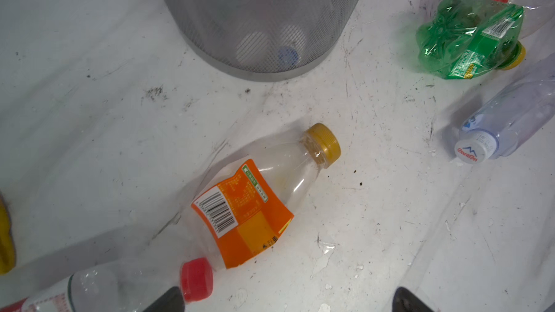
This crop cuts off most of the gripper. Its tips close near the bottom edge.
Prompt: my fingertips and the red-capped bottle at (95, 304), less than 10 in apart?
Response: Yes

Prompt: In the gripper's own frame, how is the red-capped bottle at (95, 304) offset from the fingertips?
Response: 5.7 in left, 2.3 in down, 1.6 in forward

